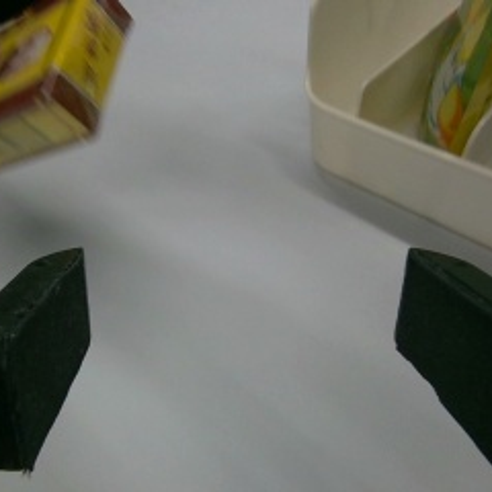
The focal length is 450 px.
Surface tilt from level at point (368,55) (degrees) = 85
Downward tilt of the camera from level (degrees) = 51
